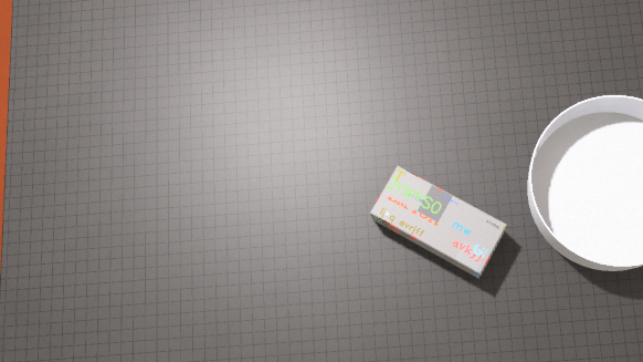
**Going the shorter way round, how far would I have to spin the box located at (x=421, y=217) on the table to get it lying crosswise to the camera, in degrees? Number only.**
31

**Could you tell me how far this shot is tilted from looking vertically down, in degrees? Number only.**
16

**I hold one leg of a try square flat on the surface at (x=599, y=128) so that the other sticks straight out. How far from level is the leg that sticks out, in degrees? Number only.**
90

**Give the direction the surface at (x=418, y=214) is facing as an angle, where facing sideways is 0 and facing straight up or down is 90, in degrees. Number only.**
90

